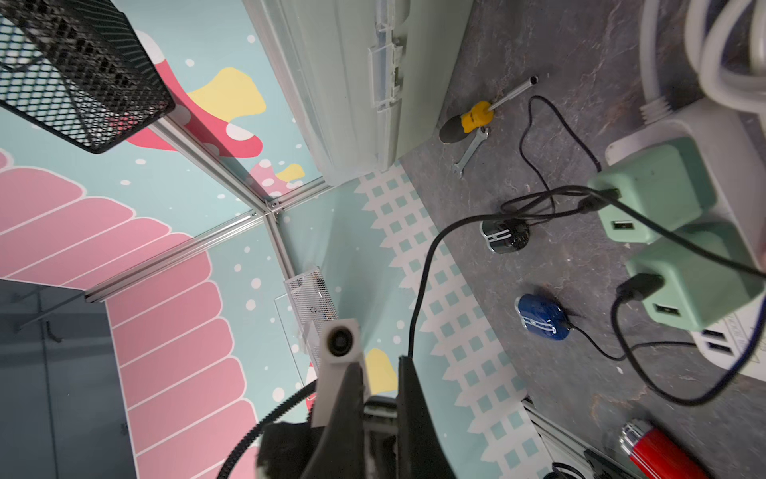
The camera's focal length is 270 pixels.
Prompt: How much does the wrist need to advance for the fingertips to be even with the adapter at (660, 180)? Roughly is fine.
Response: 0.08 meters ahead.

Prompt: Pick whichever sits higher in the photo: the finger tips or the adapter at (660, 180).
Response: The adapter at (660, 180) is higher in the photo.

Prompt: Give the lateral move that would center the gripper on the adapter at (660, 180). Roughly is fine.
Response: Best guess: 0.15 meters right.

